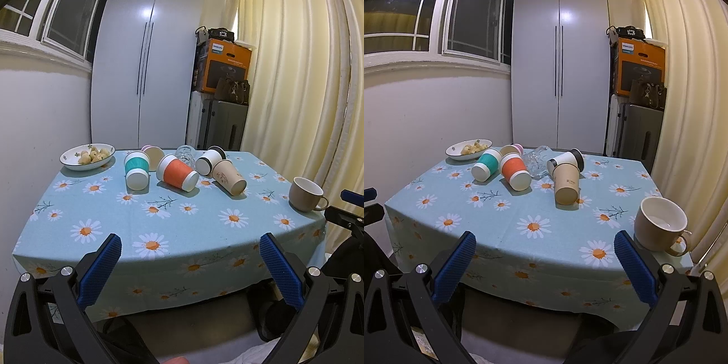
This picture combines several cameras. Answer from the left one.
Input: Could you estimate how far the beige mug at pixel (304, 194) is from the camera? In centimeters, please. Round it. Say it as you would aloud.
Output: Thirty-six centimetres
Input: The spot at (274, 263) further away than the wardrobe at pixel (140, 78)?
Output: No
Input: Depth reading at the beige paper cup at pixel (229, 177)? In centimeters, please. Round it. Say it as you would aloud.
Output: Forty-three centimetres
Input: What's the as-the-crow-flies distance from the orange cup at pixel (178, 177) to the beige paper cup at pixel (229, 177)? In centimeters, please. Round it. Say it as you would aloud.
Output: Thirteen centimetres
